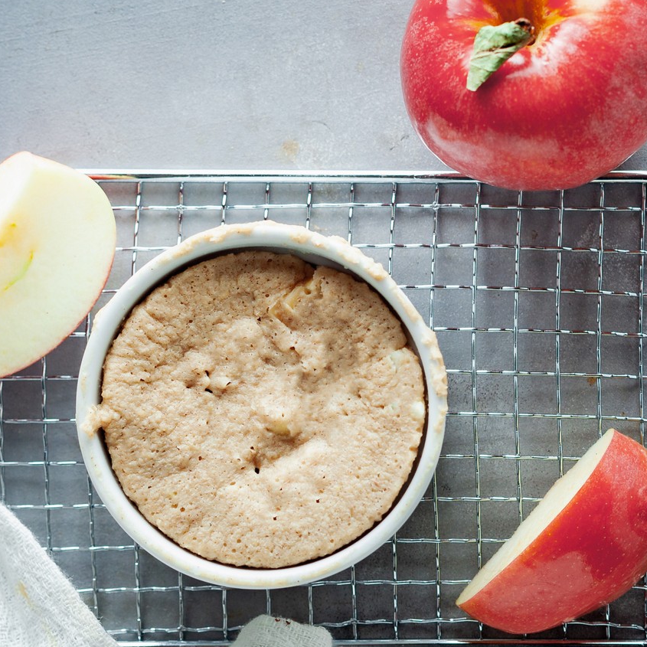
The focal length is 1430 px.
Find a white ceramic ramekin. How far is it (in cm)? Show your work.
Location: (308, 253)
Opposite edges: (204, 580), (305, 227)
Apparent span = sqrt((305 - 204)**2 + (580 - 227)**2) = 367 px
Actual span ~ 9.5 cm
Distance from the camera = focal length * actual span / apparent span = 1430 * 9.5 / 367 = 37.0 cm
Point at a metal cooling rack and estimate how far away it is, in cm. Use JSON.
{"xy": [503, 364], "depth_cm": 41.3}
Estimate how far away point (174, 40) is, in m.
0.414
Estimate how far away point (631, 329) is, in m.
0.413
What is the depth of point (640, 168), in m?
0.414
